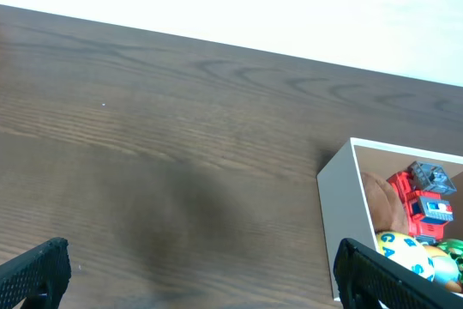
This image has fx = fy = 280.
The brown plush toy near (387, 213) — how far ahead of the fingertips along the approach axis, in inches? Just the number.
7.8

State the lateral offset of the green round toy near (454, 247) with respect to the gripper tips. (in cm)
32.7 to the right

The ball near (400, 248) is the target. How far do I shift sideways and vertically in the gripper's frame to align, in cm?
21.9 to the right / 15.0 down

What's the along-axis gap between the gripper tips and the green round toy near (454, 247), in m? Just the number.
0.194

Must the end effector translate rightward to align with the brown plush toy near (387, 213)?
Yes.

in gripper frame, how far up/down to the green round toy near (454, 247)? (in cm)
18.8 down

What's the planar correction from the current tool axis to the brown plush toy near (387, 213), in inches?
9.0 to the right / 5.4 down

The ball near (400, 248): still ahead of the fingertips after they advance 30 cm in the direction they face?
No.

